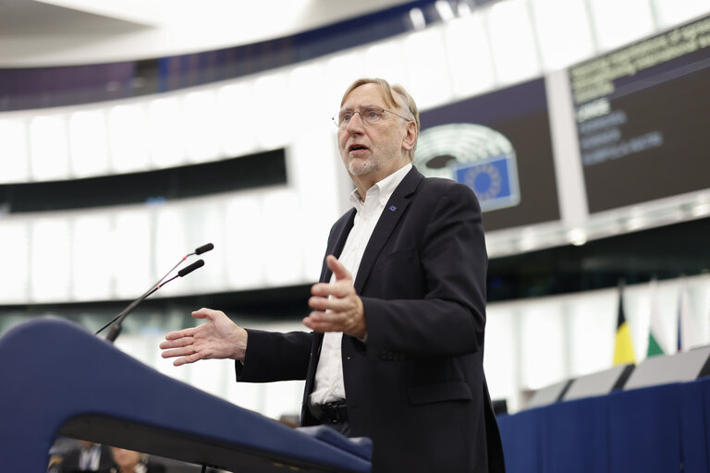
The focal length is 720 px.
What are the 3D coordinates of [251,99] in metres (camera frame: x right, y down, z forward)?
(-2.20, -2.93, 15.27)

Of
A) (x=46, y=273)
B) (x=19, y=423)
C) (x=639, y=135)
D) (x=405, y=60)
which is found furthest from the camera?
(x=46, y=273)

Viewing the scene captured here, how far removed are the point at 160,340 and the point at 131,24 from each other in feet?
26.2

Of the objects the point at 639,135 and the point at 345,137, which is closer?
the point at 345,137

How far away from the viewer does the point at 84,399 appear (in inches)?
40.4

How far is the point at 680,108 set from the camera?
853 centimetres

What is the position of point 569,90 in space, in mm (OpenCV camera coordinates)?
(3058, -2080, 10227)

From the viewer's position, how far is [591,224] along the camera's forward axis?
32.0ft

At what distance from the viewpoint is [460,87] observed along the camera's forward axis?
12156mm

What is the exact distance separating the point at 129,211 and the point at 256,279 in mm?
3521

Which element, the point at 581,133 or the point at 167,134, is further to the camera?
the point at 167,134

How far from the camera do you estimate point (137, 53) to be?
17.5 meters

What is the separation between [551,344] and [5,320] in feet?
36.5

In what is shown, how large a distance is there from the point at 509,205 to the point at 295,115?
5861mm

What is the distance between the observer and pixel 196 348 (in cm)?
172

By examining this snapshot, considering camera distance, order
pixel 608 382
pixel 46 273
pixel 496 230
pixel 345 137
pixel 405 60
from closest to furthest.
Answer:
pixel 345 137, pixel 608 382, pixel 496 230, pixel 405 60, pixel 46 273

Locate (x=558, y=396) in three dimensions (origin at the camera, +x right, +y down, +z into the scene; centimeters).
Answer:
(162, 127, 568)

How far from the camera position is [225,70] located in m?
15.8

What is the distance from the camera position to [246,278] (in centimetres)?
1470

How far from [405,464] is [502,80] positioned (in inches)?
424

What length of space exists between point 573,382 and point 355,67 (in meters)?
9.36

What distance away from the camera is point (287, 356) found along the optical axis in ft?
6.25
